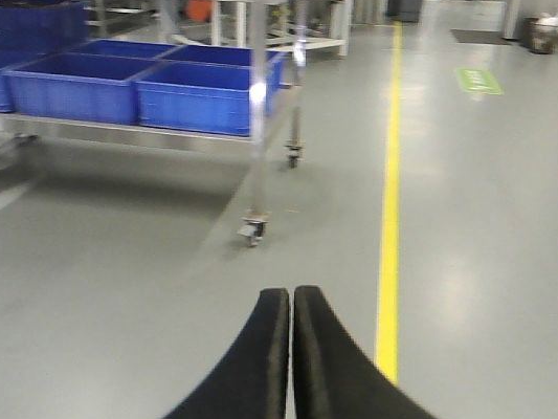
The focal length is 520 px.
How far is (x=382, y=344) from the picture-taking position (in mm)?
1469

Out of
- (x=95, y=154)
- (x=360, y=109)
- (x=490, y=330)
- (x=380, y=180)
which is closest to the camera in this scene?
(x=490, y=330)

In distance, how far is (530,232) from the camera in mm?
2034

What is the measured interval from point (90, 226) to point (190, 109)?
61.1cm

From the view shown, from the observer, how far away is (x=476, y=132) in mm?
3048

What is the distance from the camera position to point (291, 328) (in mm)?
101

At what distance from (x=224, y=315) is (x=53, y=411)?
0.503m

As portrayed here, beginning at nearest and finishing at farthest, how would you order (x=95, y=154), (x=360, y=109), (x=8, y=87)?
(x=8, y=87) → (x=95, y=154) → (x=360, y=109)

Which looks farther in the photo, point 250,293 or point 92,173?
point 92,173

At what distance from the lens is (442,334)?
1.508 metres

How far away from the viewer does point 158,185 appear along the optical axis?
233.4cm

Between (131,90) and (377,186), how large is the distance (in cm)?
115.1

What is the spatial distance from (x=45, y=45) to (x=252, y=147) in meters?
1.152

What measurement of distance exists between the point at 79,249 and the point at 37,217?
0.334m

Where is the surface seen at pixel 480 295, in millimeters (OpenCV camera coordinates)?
(647, 278, 1673)

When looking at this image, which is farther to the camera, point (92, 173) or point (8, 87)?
point (92, 173)

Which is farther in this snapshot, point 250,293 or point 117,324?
point 250,293

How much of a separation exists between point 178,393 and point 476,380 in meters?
0.765

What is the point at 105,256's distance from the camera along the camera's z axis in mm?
1838

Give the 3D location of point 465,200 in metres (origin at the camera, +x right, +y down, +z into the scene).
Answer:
(0.819, -0.039, 2.269)

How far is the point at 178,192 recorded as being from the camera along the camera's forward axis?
2.287 meters

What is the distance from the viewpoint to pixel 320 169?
8.294 ft

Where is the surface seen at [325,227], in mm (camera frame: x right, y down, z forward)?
(182, 72, 2034)
